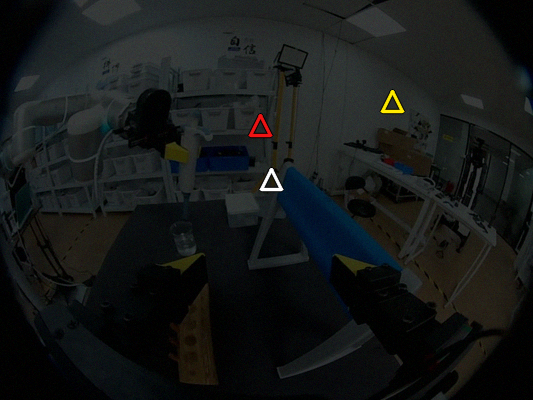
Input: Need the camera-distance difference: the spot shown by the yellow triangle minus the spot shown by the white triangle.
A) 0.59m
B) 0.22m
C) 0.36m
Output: A
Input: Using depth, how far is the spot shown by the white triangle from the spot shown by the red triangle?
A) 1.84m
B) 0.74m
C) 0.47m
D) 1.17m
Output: B
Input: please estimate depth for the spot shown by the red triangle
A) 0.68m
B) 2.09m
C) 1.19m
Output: B
